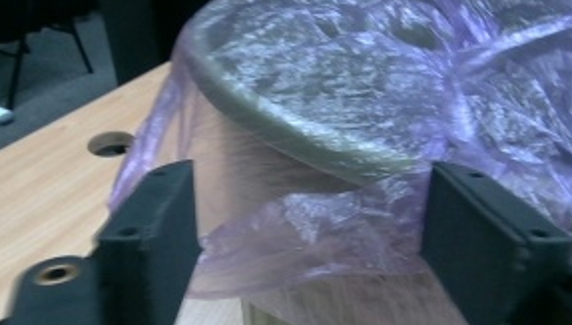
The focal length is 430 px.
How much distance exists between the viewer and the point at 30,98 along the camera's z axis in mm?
1777

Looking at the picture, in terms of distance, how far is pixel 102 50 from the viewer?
7.235ft

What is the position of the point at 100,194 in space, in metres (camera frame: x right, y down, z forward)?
(-0.168, 0.029, 0.387)

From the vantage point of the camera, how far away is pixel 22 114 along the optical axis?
65.77 inches

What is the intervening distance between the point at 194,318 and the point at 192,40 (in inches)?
7.82

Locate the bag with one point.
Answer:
(303, 234)

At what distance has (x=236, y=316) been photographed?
29.5 centimetres

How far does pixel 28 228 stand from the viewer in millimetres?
347

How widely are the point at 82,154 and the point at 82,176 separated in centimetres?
3.8

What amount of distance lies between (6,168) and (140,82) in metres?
0.21

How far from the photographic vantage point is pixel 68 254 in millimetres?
328

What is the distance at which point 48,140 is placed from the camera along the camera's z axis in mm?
449

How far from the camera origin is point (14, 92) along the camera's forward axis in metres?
1.69

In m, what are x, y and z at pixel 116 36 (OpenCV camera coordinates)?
(-0.567, -0.419, 1.457)
